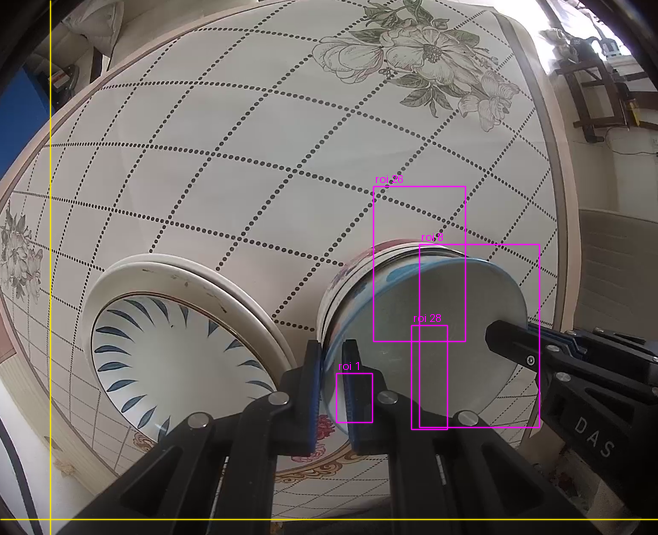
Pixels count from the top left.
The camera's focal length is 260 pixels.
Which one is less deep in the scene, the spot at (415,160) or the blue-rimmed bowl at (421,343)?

The blue-rimmed bowl at (421,343).

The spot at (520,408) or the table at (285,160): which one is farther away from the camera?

The spot at (520,408).

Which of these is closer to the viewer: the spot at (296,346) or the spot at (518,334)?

The spot at (518,334).

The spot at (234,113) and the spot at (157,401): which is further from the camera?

The spot at (157,401).

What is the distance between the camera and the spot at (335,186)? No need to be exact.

180 mm.

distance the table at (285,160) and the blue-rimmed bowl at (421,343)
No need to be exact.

149 mm.

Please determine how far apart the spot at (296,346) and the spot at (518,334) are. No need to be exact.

165 mm.

